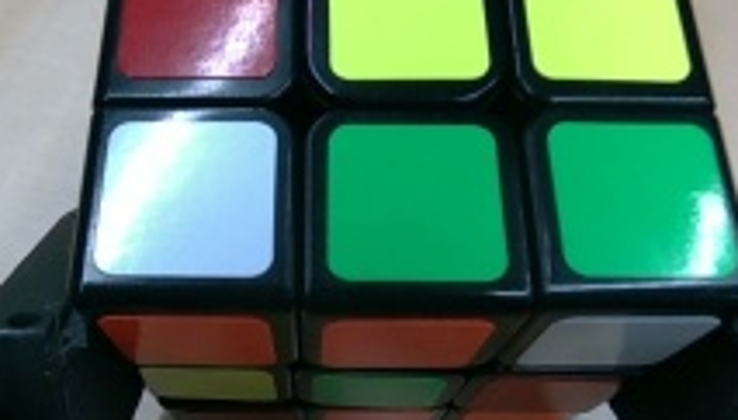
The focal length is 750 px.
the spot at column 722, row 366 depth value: 74 millimeters
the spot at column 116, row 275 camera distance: 64 millimeters
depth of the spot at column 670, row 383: 82 millimeters
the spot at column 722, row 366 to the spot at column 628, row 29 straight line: 34 millimeters
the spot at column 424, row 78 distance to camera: 73 millimeters
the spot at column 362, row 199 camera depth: 68 millimeters
